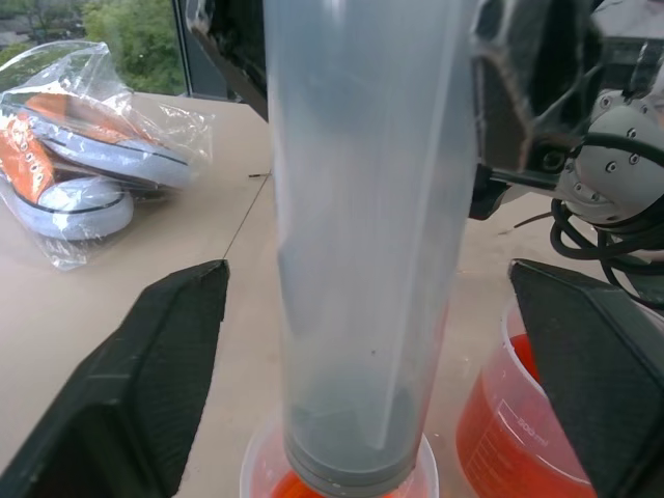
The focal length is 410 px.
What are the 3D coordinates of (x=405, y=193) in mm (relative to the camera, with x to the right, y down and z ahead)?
(13, -10, 75)

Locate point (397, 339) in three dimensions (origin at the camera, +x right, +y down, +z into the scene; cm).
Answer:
(1.4, 2.0, 8.9)

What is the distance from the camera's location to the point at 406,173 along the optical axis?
0.073 meters

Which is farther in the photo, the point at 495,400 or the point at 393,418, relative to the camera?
the point at 495,400

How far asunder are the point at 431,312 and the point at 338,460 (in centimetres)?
4.7

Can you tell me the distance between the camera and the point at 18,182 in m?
0.369

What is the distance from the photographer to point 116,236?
1.214ft

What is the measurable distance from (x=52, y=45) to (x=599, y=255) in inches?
22.58

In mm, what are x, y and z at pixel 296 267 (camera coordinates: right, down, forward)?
(-8, 4, 90)

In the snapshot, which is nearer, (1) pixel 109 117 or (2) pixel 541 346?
(2) pixel 541 346

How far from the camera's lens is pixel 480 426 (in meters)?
0.198

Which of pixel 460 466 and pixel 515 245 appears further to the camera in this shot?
pixel 515 245

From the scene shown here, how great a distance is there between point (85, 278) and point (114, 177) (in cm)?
9.6

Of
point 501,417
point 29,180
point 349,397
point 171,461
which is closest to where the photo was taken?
point 171,461

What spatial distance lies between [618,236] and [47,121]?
470mm

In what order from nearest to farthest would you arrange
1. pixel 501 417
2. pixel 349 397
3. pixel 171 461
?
pixel 171 461, pixel 349 397, pixel 501 417

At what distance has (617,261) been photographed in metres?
0.272

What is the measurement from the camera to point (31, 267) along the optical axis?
33.3 centimetres

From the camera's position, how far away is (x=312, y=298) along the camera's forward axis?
0.293ft

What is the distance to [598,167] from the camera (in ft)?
0.716

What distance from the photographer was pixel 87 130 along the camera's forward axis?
1.209 feet

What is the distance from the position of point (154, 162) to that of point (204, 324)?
0.343 m

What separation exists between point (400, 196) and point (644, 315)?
44 mm
